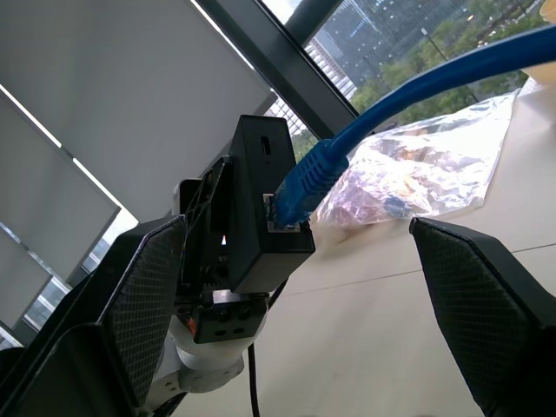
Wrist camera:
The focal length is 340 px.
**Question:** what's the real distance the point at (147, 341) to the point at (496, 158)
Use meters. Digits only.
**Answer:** 0.44

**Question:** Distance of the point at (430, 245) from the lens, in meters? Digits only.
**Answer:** 0.09

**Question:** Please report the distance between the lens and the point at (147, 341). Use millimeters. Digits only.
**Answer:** 73

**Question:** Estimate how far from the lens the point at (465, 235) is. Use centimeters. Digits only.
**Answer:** 8

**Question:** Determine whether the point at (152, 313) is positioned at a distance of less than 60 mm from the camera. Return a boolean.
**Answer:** False

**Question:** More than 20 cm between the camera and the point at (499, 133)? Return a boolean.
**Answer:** True

